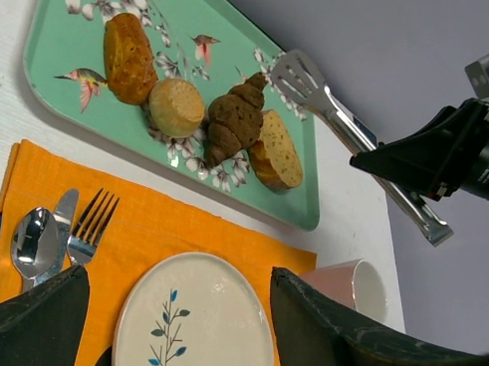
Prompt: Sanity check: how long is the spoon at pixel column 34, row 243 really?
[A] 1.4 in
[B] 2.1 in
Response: [B] 2.1 in

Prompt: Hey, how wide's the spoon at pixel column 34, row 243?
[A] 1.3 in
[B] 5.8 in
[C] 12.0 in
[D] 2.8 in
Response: [A] 1.3 in

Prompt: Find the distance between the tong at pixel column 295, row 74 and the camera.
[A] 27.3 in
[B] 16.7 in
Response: [B] 16.7 in

